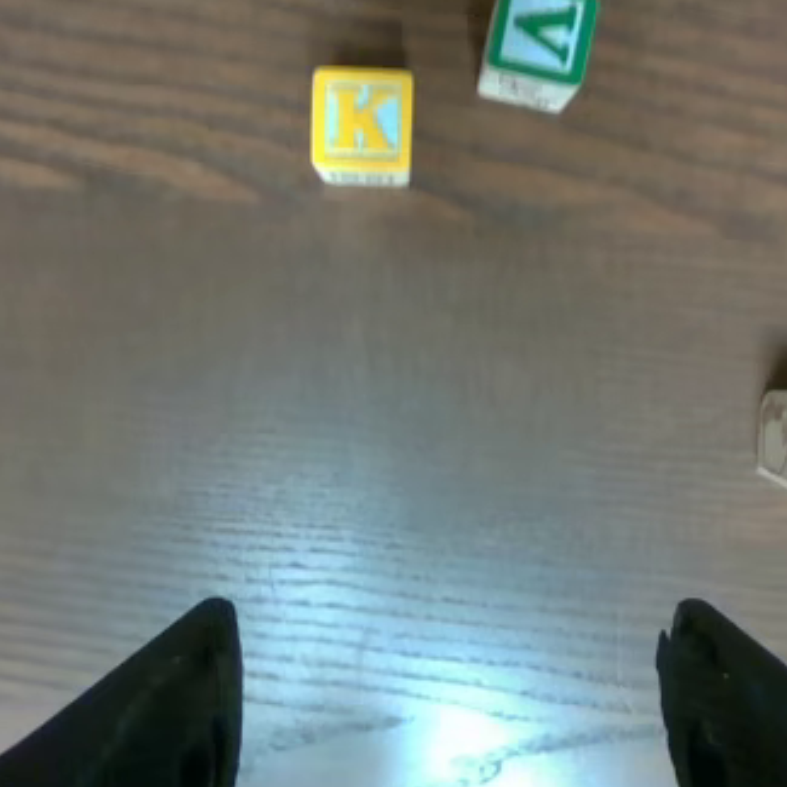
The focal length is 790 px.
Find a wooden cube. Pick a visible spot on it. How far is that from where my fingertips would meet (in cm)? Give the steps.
Where the fingertips would meet: pixel (438, 645), depth ≈ 9.5 cm
Wooden cube: pixel (362, 98), depth ≈ 23.8 cm
Forward = object depth − fingertip depth = 23.8 − 9.5 = 14.3 cm
Right of the fingertips ≈ -2.5 cm
Down from the fingertips ≈ -11.5 cm
Distance = √(forward² + right² + down²) = √(14.3² + (-2.5)² + (-11.5)²) = 18.5 cm
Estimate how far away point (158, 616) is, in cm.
27.8
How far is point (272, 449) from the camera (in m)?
0.275
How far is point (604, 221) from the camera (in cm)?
27.5
